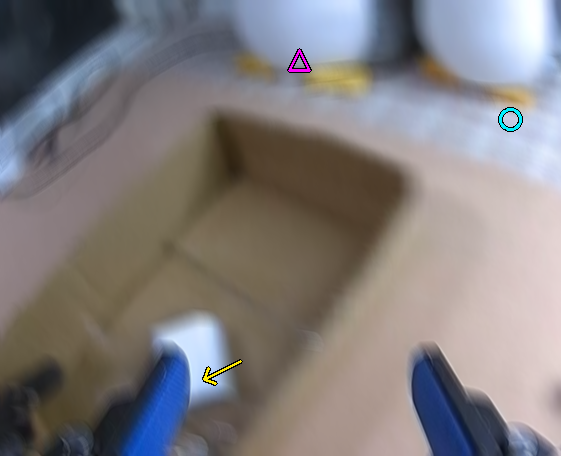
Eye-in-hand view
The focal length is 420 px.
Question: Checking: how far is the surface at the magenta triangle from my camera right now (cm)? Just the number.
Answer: 38.1

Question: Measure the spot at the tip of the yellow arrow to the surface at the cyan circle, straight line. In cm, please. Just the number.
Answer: 29.9

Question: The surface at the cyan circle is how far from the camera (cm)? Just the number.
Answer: 30.3

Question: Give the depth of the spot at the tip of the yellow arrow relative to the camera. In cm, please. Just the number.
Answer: 21.4

